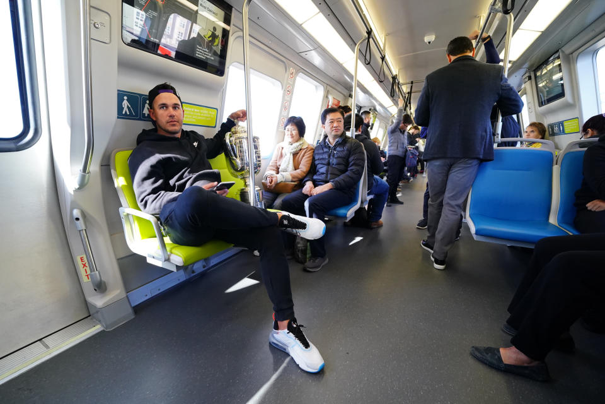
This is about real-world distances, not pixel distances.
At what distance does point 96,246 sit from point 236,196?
112 cm

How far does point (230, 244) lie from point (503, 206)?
8.00 feet

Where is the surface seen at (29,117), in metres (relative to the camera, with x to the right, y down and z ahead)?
(-1.74, -0.54, 1.53)

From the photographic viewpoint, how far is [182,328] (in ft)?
5.68

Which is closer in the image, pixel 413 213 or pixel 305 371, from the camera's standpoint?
pixel 305 371

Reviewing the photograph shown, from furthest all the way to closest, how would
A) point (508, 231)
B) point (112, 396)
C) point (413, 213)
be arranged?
point (413, 213) → point (508, 231) → point (112, 396)

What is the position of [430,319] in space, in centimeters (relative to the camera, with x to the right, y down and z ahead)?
(93, 85, 174)

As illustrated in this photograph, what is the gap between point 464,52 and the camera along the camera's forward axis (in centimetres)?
225

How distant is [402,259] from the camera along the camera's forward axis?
107 inches

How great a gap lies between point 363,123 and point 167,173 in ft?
10.6

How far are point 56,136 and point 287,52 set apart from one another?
10.9ft

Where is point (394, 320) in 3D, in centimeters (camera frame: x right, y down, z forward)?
(67, 86, 174)

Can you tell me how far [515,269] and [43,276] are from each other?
401 cm

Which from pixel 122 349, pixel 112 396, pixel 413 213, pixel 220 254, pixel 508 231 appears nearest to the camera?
pixel 112 396

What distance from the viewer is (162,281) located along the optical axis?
7.23 feet

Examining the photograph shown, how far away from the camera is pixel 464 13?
3.83m

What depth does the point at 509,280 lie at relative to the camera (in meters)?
2.24

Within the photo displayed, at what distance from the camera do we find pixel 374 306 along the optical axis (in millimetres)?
1905

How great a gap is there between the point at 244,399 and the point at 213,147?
6.27 ft

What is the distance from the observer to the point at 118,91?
6.06ft

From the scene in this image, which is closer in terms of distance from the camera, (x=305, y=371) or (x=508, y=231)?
(x=305, y=371)

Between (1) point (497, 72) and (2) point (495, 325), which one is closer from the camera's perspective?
(2) point (495, 325)

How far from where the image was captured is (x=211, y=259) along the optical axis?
2.59 metres
